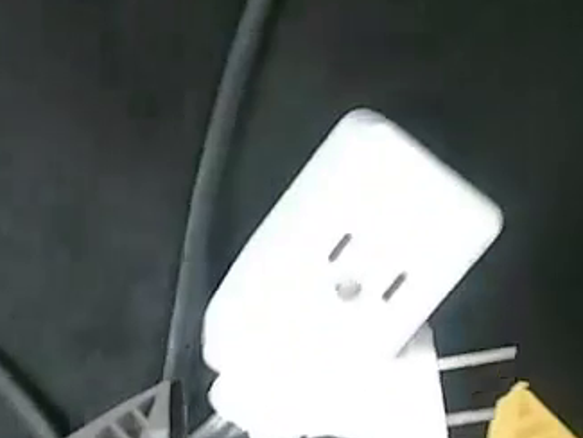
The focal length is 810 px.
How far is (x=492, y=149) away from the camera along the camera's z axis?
0.15 m

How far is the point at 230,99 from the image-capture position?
0.15 m

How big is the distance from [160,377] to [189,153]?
48mm

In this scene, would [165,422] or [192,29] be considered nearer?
[165,422]

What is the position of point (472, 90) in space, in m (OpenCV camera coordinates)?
(0.032, -0.023, 0.150)

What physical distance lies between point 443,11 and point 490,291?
0.05 m

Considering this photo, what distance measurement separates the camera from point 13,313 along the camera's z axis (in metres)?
0.16

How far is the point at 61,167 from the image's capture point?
15.2 cm

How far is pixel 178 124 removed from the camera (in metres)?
0.15

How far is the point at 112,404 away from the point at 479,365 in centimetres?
7.6

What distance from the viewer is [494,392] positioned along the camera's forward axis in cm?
16.8

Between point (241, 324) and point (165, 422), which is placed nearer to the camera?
point (165, 422)

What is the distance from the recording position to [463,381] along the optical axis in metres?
0.17

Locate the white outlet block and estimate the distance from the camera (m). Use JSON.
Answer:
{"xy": [359, 273], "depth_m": 0.146}

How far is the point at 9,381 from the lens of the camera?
163 mm

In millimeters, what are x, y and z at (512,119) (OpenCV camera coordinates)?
(39, -18, 152)

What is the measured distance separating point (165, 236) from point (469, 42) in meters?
0.07
